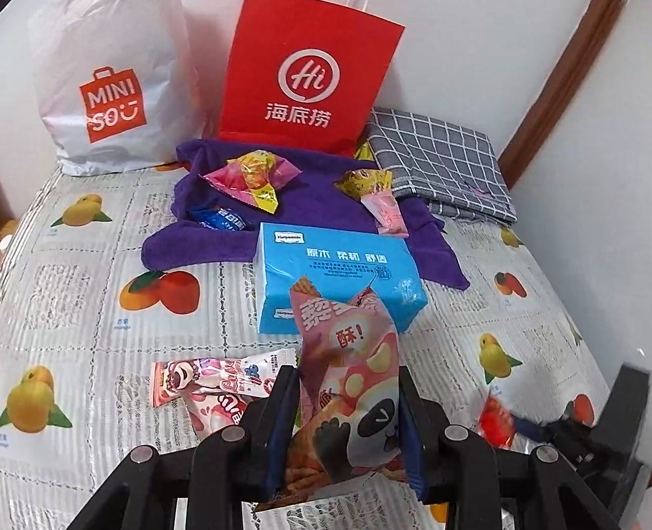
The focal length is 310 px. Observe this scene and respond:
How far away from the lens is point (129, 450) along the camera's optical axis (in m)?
0.17

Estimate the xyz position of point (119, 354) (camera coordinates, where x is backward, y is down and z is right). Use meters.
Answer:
(-0.216, 0.071, -0.178)

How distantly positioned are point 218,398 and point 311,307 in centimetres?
13.5

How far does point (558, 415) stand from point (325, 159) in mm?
507

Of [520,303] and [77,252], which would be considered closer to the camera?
[77,252]

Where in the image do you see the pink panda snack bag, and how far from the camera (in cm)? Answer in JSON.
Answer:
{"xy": [348, 390], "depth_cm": 8.9}

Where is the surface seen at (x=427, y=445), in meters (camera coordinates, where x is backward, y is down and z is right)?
(-0.065, 0.045, 0.025)

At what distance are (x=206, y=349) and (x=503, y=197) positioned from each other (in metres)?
0.63

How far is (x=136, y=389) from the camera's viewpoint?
20.2 cm

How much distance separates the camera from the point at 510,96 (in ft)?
1.85

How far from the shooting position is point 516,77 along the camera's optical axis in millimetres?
519

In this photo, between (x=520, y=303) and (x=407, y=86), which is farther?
(x=407, y=86)

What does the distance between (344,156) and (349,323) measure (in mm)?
430

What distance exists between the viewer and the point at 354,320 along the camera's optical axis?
104mm

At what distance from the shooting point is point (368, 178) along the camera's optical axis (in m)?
0.43

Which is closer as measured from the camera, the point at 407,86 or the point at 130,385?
the point at 130,385

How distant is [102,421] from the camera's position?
173mm

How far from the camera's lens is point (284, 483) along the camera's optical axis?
7.2 cm
